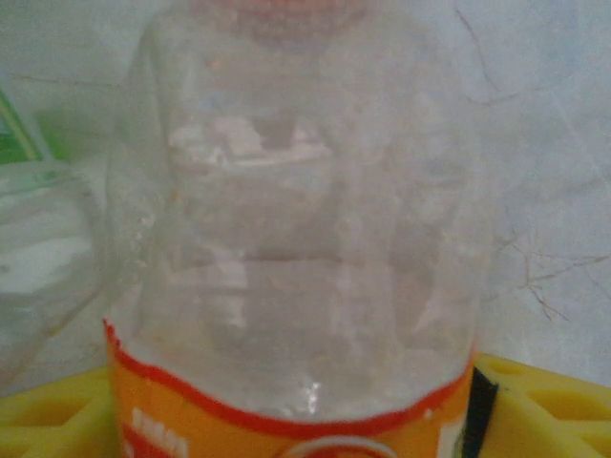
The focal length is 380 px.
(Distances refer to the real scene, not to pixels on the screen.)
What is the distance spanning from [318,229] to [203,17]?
53mm

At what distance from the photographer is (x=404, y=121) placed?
0.085 metres

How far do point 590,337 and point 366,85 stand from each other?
0.093 meters

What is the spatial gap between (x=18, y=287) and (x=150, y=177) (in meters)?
0.042

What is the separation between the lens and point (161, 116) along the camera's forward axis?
0.084m

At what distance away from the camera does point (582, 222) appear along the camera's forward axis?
94 millimetres

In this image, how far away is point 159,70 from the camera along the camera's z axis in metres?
0.082

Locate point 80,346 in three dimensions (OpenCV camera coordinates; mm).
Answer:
(-56, 30, 94)

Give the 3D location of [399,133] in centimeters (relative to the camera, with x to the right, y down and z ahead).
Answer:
(2.2, -2.2, 8.5)

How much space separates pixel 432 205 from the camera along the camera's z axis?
0.089 meters

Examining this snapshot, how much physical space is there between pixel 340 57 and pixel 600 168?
68 millimetres

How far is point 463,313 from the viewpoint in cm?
9.5

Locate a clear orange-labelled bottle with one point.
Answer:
(296, 248)

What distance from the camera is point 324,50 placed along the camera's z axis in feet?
0.269

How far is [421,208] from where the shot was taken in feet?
0.293
